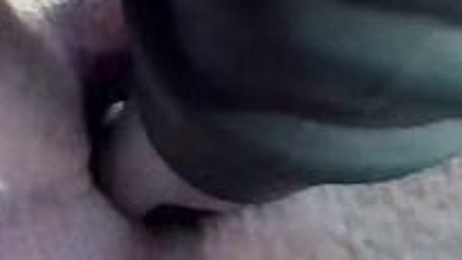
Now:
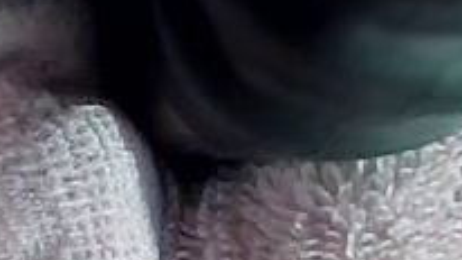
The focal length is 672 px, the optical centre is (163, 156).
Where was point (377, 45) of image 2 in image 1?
moved
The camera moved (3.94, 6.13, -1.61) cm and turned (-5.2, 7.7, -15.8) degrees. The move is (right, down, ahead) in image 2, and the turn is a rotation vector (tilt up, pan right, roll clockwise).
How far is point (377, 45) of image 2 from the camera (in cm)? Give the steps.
Same point in image 1: it moved, so can't triangulate
Depth ≈ 6.5 cm
